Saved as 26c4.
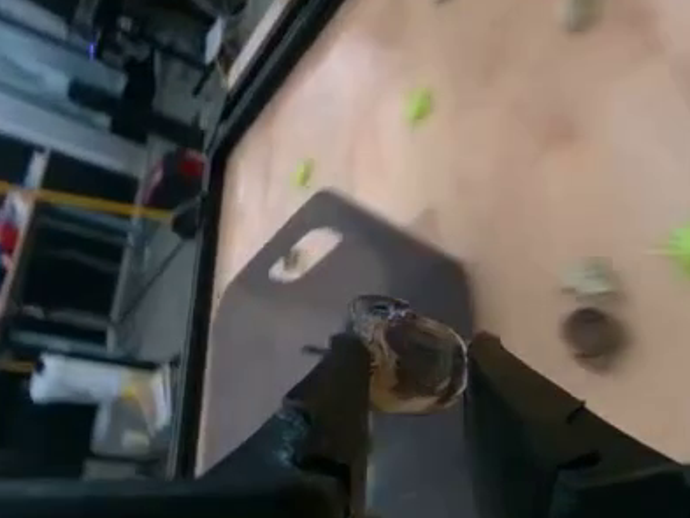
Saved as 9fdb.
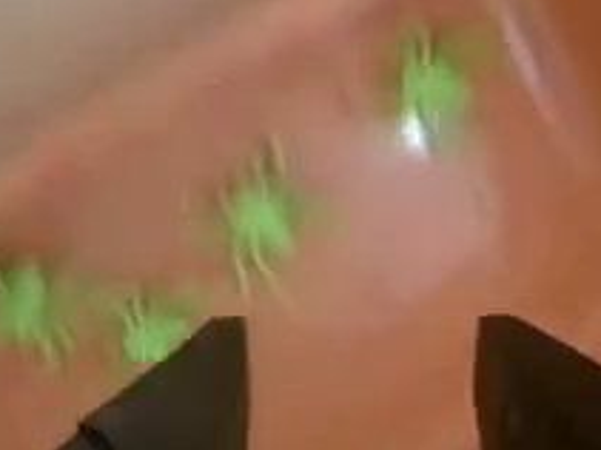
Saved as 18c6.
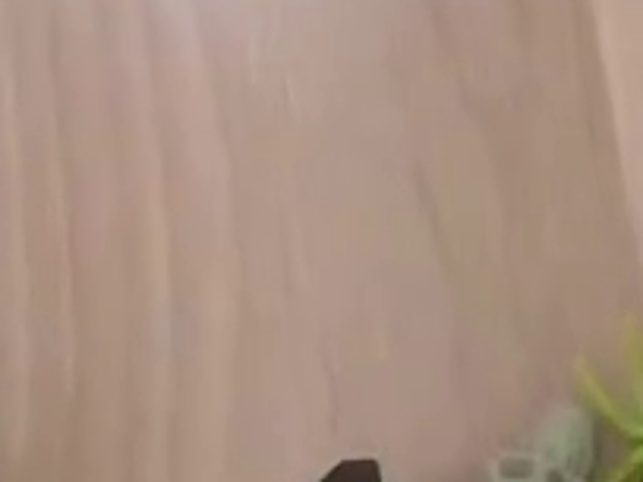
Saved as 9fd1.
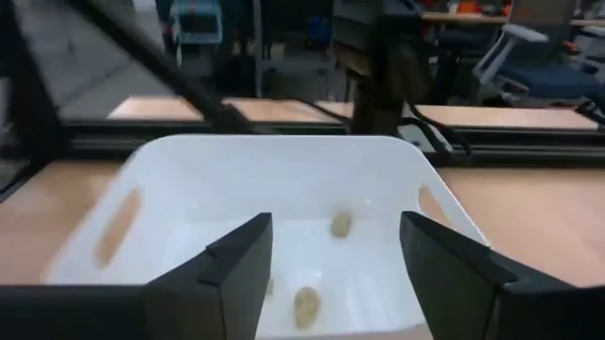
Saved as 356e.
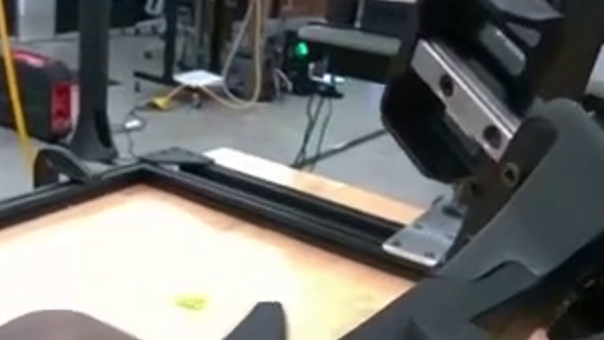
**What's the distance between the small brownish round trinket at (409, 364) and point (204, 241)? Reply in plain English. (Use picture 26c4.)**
My estimate is 59.0 cm.

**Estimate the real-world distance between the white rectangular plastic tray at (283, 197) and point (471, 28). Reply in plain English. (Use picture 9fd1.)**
Estimated: 255.7 cm.

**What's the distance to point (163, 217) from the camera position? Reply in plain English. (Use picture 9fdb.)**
Somewhere near 18.8 cm.

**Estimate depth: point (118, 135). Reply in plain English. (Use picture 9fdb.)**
Looks like 18.1 cm.

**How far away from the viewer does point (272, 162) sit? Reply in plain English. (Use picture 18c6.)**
Somewhere near 14.7 cm.

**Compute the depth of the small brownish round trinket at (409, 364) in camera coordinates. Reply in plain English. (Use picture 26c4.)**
I'd estimate 9.6 cm.

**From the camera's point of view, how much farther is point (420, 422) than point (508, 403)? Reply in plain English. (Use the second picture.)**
About 13.2 cm further away.

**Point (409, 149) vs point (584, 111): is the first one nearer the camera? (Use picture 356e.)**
no

